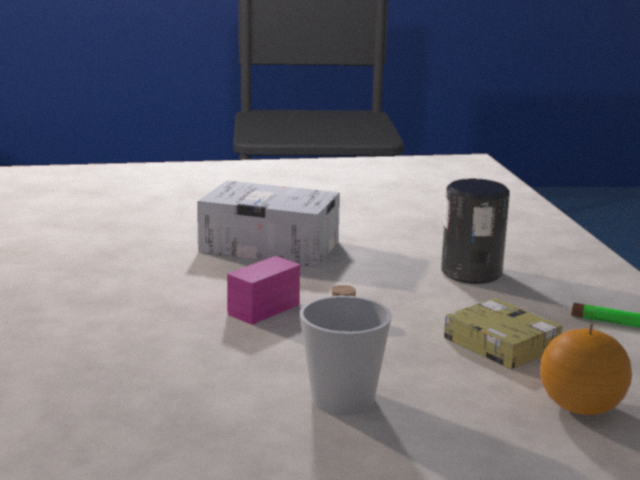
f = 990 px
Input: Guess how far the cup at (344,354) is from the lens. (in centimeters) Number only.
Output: 83.4
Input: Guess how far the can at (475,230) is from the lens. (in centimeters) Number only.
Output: 113.2
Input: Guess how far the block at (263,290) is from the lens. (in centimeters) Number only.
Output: 103.8
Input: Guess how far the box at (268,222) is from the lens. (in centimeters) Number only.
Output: 119.7
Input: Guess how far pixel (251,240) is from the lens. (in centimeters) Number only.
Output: 121.2
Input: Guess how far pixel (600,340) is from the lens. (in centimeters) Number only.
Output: 85.2
